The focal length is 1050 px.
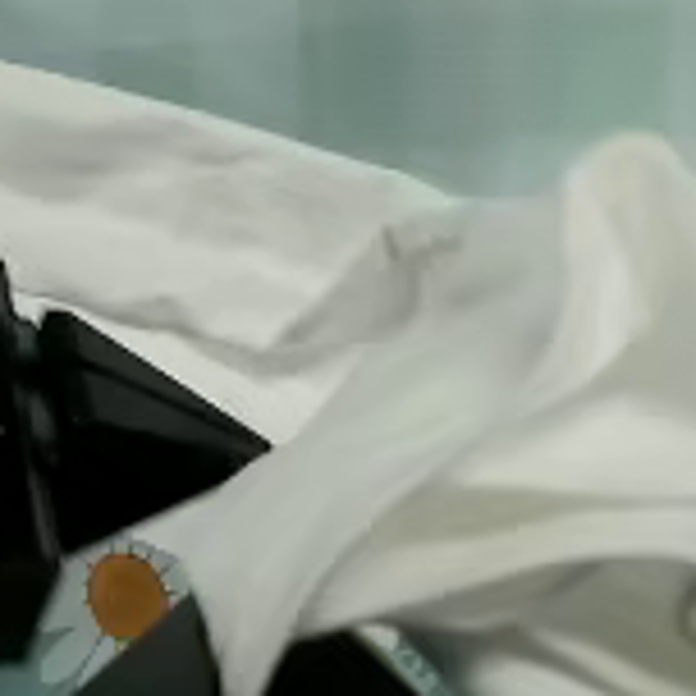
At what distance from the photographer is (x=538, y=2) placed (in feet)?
1.095

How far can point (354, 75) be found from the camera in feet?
1.168

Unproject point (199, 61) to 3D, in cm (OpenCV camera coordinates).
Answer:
(-5.3, -10.1, 37.3)

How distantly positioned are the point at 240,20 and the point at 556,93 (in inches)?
4.35

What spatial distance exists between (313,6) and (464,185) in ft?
0.258

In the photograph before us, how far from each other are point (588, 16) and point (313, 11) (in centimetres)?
8.8

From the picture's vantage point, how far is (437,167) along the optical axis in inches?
13.84

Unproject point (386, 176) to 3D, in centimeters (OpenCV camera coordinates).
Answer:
(1.2, -5.7, 35.4)

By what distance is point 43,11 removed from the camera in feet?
1.280

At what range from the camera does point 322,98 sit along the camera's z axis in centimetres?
36.0

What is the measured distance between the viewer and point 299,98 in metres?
0.363

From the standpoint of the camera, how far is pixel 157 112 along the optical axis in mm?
371

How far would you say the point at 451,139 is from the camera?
0.349 meters

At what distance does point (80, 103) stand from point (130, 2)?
1.57 inches

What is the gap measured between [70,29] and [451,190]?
0.512 feet

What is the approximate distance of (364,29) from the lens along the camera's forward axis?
0.352m

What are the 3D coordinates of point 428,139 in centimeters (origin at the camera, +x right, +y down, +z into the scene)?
(2.6, -6.8, 35.1)

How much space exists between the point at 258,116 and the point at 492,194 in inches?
3.37
